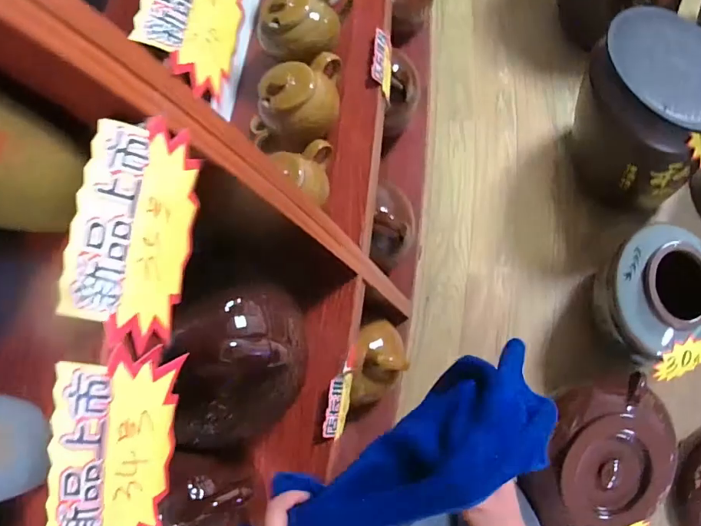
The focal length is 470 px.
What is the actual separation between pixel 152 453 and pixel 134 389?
56 millimetres

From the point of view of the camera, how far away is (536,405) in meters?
0.413

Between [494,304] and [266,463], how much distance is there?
0.720 meters

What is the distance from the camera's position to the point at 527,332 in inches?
44.20

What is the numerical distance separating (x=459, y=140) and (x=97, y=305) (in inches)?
45.93

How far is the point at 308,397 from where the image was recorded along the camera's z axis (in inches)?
28.75

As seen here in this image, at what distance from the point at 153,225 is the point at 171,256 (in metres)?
0.033

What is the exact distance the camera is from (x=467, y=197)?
123.3cm

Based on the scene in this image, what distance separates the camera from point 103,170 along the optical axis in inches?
9.93

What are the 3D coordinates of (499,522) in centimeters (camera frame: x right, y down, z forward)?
(13.2, 20.7, 33.5)

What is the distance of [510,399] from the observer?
38.9 centimetres

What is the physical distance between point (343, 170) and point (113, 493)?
0.630 metres

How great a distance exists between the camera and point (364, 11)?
2.744ft

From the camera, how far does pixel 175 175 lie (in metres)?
0.307

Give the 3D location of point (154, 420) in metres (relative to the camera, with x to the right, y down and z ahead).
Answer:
(-0.134, 0.106, 0.291)

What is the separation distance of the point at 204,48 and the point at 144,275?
6.99 inches

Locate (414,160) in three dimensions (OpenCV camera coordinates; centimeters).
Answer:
(18.9, -29.7, 134.4)

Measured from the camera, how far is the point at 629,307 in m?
0.810
